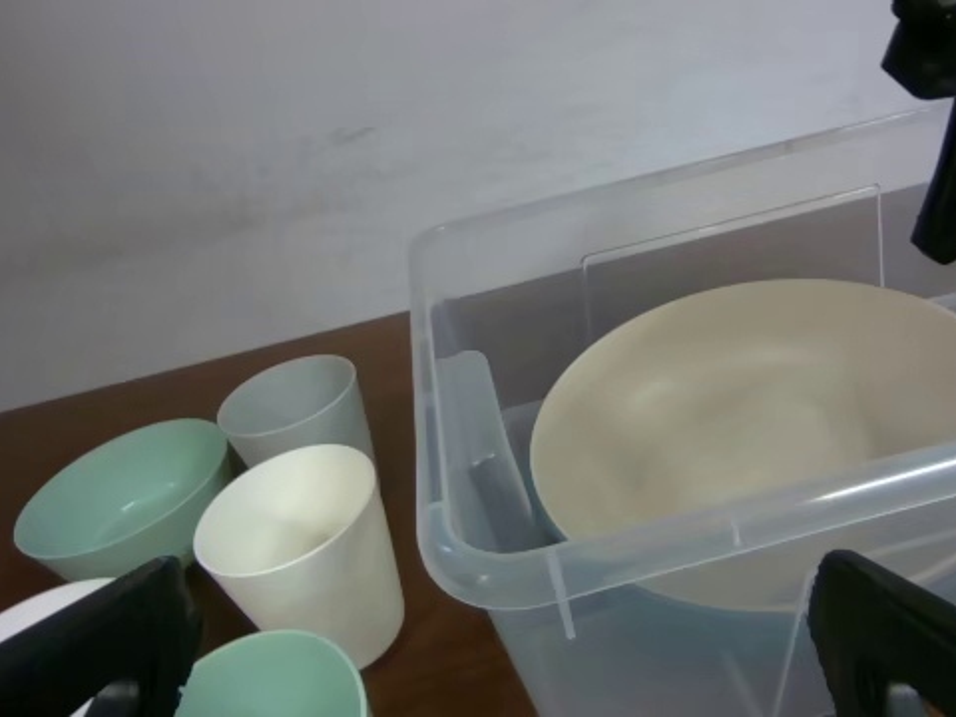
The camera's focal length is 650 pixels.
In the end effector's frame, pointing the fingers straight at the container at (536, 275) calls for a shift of 1.5 centimeters to the right and 5.6 centimeters down.
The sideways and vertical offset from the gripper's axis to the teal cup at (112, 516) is 25.9 centimeters to the left and 20.2 centimeters down.
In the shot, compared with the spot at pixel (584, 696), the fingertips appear higher.
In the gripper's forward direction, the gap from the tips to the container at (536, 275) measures 30.6 centimeters.
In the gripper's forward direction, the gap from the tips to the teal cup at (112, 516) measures 25.7 centimeters.
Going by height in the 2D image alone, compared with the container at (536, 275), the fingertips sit lower.
